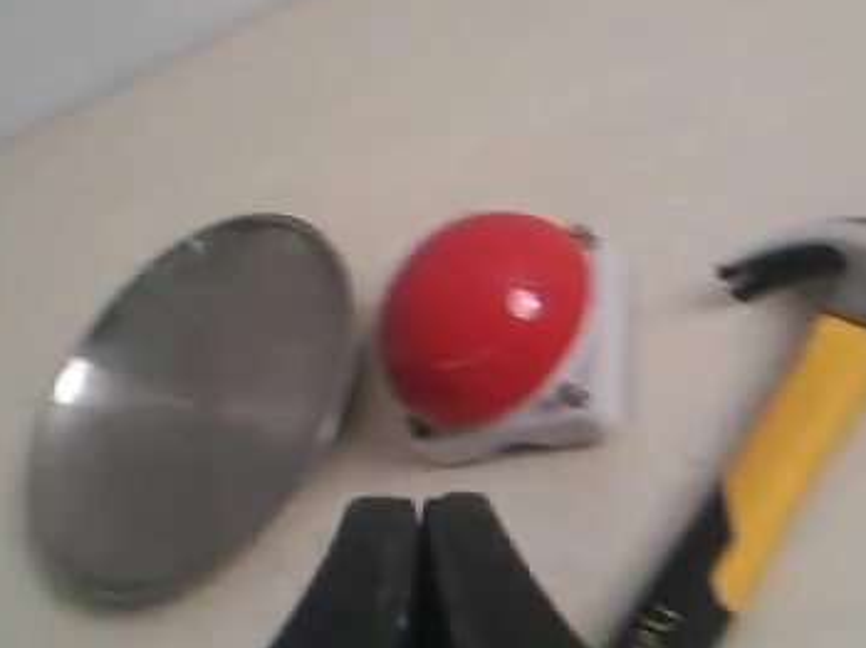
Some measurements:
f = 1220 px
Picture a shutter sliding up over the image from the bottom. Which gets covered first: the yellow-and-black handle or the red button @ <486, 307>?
the yellow-and-black handle
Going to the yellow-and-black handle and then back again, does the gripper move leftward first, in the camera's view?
no
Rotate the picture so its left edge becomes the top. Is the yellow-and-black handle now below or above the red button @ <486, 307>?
below
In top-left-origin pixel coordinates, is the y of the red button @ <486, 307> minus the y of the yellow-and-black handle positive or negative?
negative
